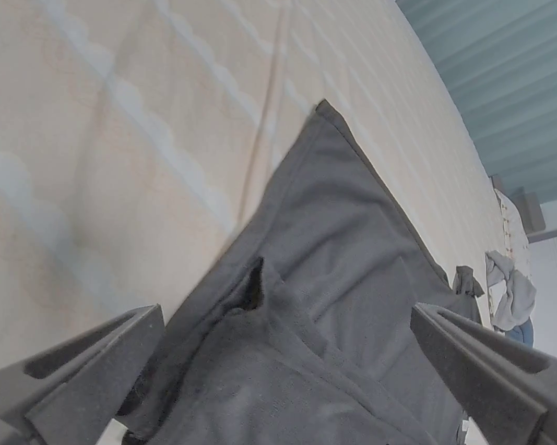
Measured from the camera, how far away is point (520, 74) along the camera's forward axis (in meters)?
1.01

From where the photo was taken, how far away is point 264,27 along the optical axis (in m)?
0.23

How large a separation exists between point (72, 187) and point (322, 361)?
18.5 centimetres

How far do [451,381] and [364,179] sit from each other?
22.4cm

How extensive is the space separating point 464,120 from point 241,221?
5.792 ft

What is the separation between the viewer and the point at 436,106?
697mm

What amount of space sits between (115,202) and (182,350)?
0.258 feet

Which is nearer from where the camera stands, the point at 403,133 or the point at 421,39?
the point at 403,133

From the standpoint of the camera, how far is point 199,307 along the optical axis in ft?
0.46

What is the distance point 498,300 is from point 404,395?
1.969 ft

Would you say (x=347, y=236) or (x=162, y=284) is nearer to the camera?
(x=162, y=284)

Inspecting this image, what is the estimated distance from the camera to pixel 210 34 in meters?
0.18

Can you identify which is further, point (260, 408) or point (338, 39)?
point (338, 39)

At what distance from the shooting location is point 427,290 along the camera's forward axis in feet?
1.07

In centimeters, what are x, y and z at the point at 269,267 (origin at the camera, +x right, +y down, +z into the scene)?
(-0.6, 2.7, 16.3)

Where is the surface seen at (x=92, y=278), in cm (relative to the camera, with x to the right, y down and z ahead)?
(-8.5, 2.8, 11.0)

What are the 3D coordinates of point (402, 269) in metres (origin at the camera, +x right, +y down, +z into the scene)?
(0.138, 0.055, 0.289)

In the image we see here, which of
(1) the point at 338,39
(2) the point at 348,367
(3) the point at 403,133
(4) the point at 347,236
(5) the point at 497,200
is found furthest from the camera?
(5) the point at 497,200

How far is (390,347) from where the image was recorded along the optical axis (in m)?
0.25

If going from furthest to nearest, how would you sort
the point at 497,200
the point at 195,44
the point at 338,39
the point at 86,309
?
the point at 497,200 → the point at 338,39 → the point at 195,44 → the point at 86,309

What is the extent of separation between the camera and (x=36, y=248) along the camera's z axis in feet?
0.31

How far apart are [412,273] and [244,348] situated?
23.8 cm

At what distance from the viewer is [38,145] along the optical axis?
99 millimetres
